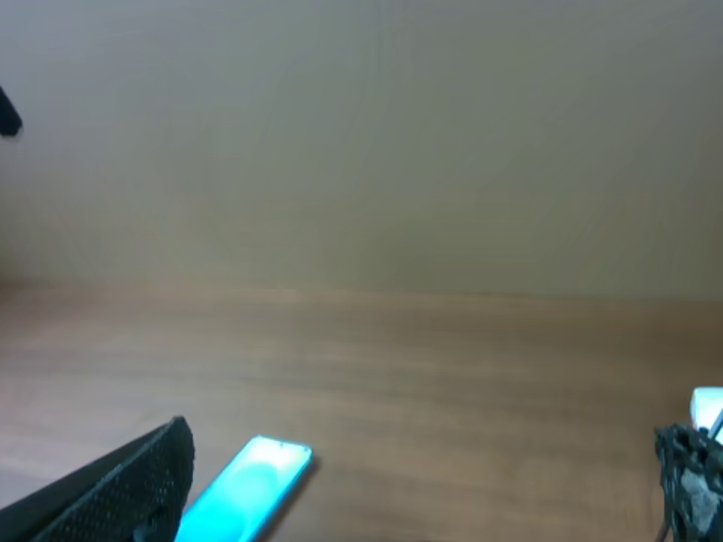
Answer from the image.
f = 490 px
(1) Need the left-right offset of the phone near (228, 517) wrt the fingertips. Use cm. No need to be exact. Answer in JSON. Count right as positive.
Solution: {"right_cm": -16}
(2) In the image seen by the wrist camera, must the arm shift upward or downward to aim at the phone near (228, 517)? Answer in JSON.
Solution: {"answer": "down"}
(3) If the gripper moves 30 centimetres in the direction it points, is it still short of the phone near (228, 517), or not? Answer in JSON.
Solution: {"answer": false}
